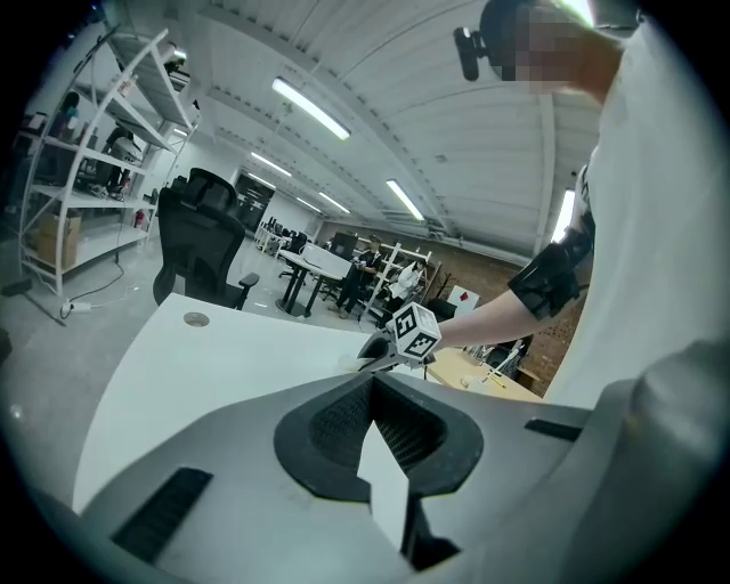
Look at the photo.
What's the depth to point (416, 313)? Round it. 31cm.
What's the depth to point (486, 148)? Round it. 143cm.
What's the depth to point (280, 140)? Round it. 297cm.
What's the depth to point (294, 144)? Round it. 276cm.
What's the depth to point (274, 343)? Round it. 37cm.
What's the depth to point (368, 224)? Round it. 543cm.
